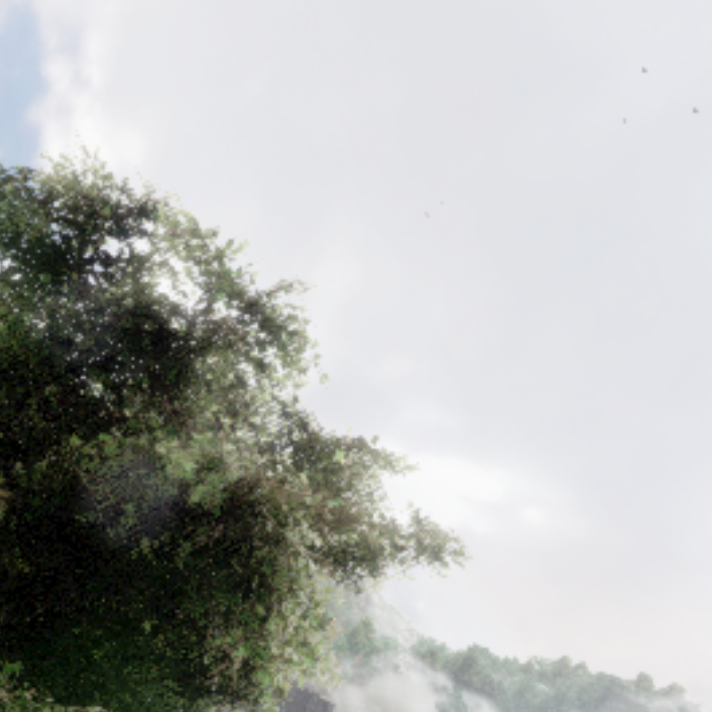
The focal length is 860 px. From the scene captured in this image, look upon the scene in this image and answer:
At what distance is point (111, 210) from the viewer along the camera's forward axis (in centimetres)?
892

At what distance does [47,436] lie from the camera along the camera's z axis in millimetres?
9414

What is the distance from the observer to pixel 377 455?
19.2 meters

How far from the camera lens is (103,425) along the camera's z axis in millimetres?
8823
